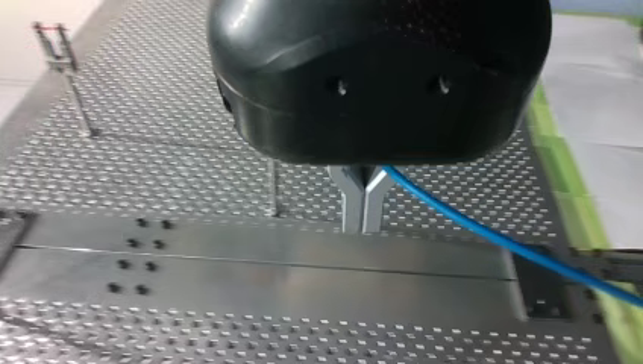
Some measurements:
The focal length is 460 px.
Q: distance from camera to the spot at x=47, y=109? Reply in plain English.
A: In this image, the depth of the spot at x=47, y=109 is roughly 69.3 centimeters.
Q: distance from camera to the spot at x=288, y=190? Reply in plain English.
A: In this image, the depth of the spot at x=288, y=190 is roughly 61.9 centimeters.
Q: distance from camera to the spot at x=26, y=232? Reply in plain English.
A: In this image, the depth of the spot at x=26, y=232 is roughly 54.6 centimeters.
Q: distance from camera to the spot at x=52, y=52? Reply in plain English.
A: In this image, the depth of the spot at x=52, y=52 is roughly 56.3 centimeters.
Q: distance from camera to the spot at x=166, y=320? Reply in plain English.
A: In this image, the depth of the spot at x=166, y=320 is roughly 48.3 centimeters.
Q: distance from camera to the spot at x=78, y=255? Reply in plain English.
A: In this image, the depth of the spot at x=78, y=255 is roughly 53.1 centimeters.
